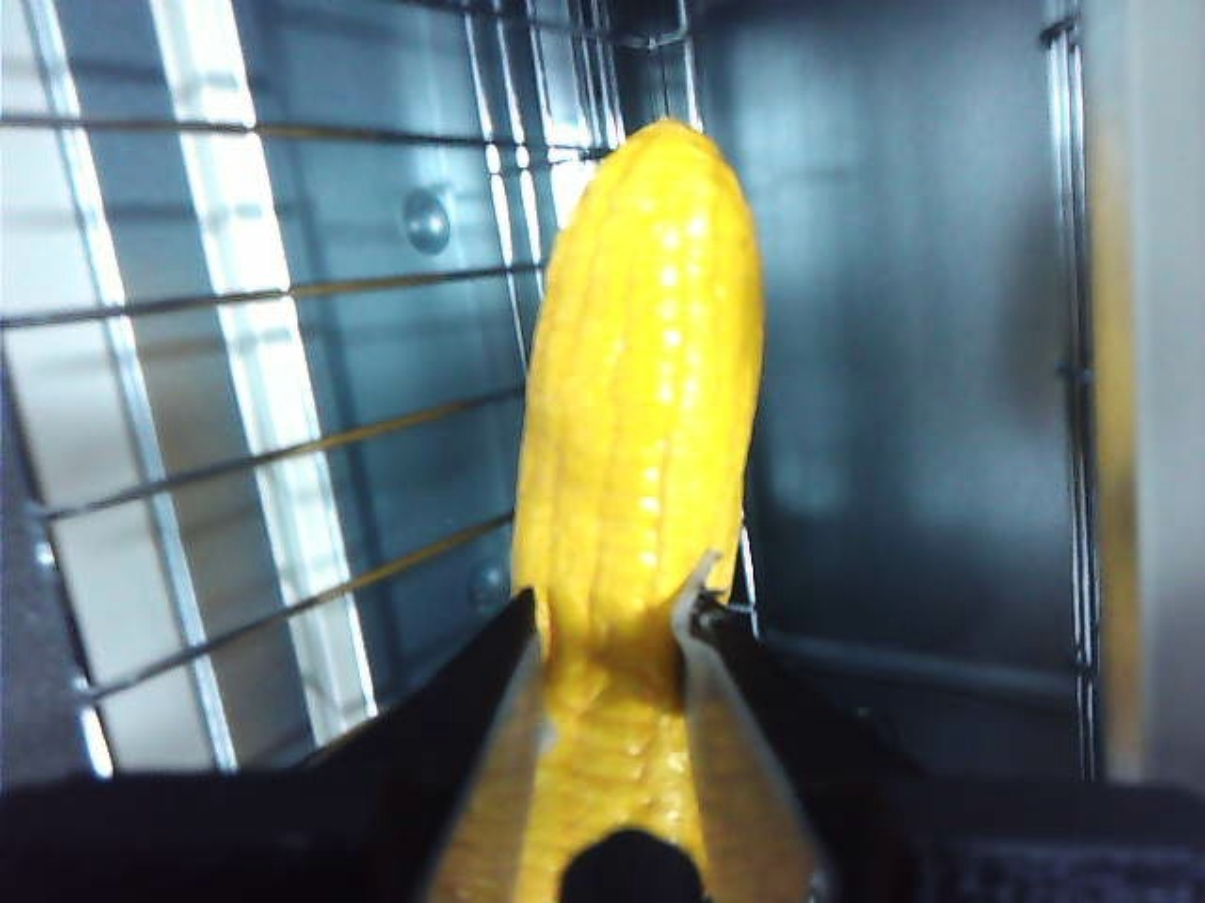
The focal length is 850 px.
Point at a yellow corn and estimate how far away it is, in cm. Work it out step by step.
Pixel: (646, 362)
Edges: (593, 841), (672, 121)
Size in pixels = sqrt((672 - 593)^2 + (841 - 121)^2) = 724 px
Actual size: about 10.6 cm
Depth = focal length * actual size / size in pixels = 850 * 10.6 / 724 = 12.4 cm
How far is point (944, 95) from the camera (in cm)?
23.2
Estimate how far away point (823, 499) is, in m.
0.28
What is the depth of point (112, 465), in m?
0.18
